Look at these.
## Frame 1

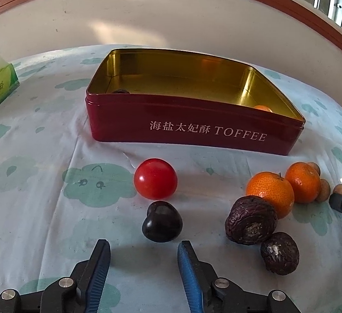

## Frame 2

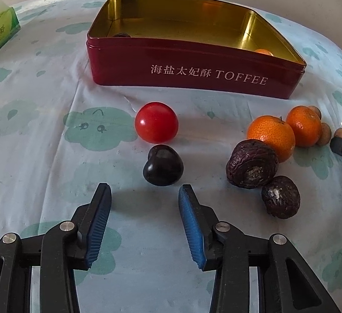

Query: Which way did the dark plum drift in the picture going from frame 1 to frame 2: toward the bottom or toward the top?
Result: toward the top
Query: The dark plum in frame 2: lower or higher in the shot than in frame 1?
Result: higher
